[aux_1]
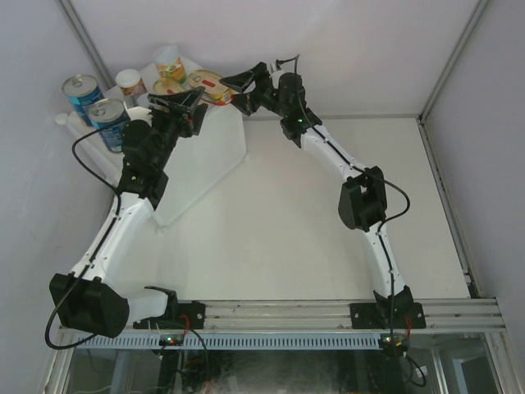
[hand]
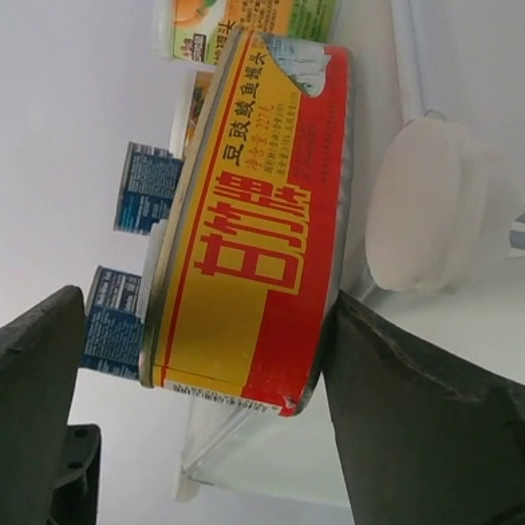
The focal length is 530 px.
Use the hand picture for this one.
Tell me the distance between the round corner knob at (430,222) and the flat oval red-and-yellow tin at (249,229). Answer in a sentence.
The real-world distance between the round corner knob at (430,222) and the flat oval red-and-yellow tin at (249,229) is approximately 4.3 cm.
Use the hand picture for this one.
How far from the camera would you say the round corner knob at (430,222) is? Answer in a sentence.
The camera's distance to the round corner knob at (430,222) comes out to 9.7 cm.
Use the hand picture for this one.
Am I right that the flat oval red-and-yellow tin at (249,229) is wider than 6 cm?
no
